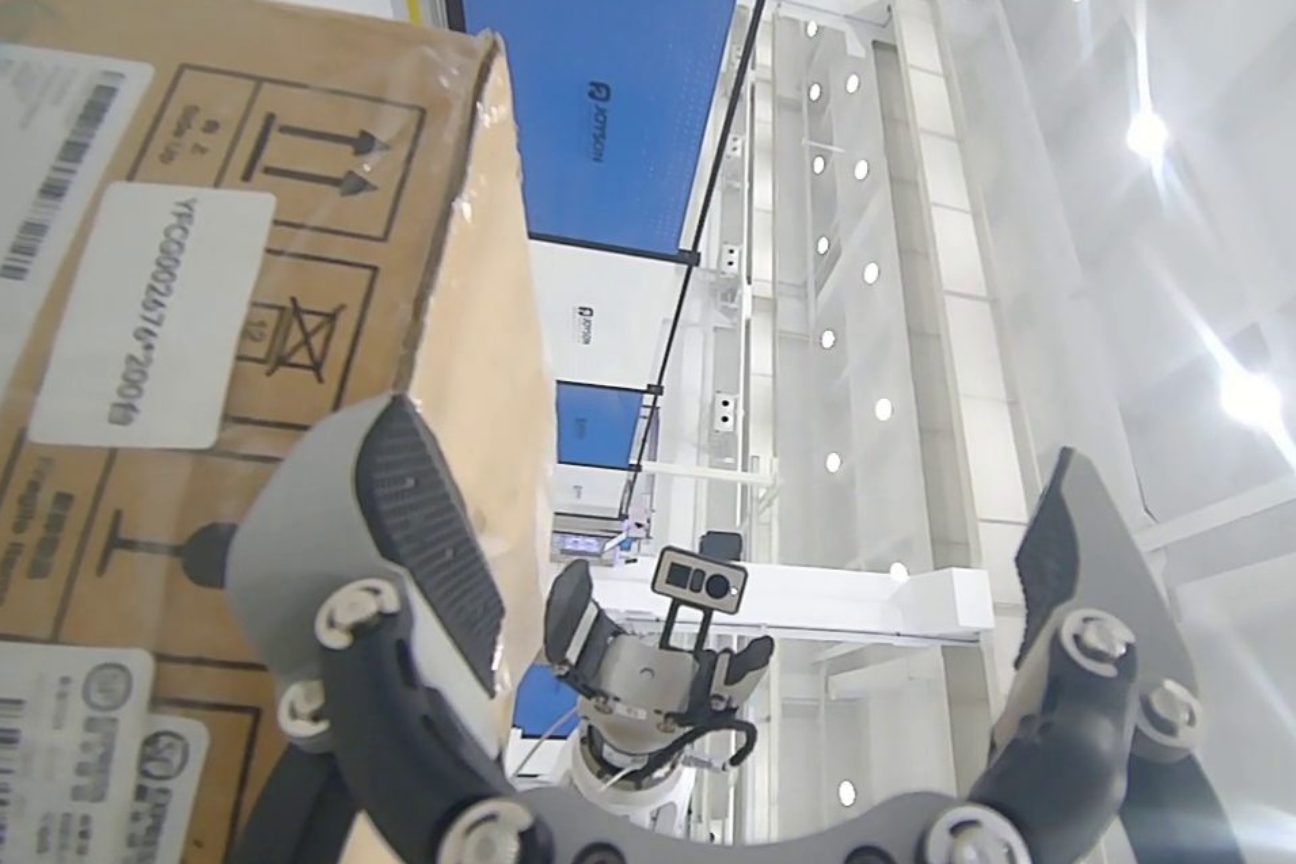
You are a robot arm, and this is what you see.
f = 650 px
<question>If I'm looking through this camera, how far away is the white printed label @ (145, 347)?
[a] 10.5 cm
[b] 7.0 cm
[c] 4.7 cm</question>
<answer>a</answer>
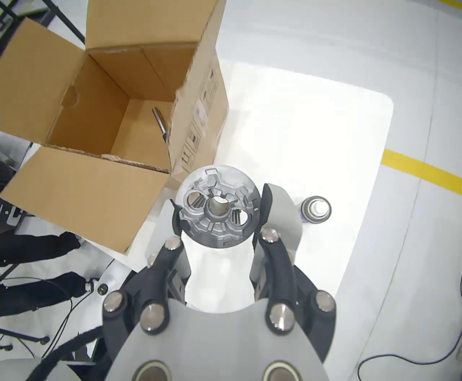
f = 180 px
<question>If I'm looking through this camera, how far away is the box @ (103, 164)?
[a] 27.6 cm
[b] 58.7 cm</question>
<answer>a</answer>
